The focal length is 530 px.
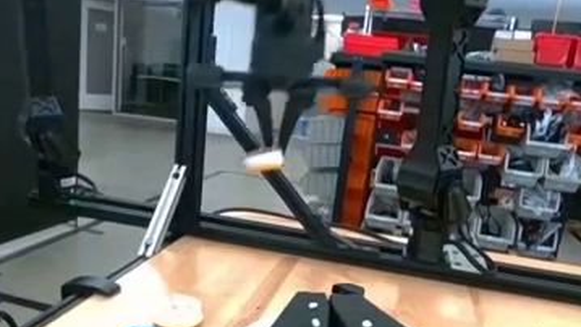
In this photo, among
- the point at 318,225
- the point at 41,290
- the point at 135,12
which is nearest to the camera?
the point at 318,225

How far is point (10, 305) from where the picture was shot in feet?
7.28

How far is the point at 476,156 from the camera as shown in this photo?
83.97 inches

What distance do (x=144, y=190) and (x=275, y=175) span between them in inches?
105.92

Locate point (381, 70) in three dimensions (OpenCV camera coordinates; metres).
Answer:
(0.407, -0.416, 2.437)

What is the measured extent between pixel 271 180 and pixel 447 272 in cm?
27.6

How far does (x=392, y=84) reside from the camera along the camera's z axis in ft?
7.58

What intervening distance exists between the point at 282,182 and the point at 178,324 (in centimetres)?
30.1

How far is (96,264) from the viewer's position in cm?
277.6

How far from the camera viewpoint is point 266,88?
0.51 meters

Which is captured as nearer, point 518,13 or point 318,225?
point 318,225

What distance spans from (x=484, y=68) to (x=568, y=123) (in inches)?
15.10

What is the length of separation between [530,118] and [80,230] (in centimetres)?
267.5

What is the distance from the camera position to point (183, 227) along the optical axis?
786mm

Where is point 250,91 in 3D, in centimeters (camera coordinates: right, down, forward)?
(-4.0, -6.8, 51.3)

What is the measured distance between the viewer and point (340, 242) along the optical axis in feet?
2.50

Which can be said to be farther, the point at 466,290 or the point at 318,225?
the point at 318,225

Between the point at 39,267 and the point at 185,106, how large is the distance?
2330 millimetres

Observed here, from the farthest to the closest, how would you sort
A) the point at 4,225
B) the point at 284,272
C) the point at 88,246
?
the point at 88,246 > the point at 4,225 > the point at 284,272

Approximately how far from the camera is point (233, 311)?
552mm

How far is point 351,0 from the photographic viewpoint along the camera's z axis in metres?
4.25

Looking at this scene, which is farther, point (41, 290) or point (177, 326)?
point (41, 290)

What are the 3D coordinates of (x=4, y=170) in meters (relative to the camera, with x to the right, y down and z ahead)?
(-1.554, 0.039, 2.783)
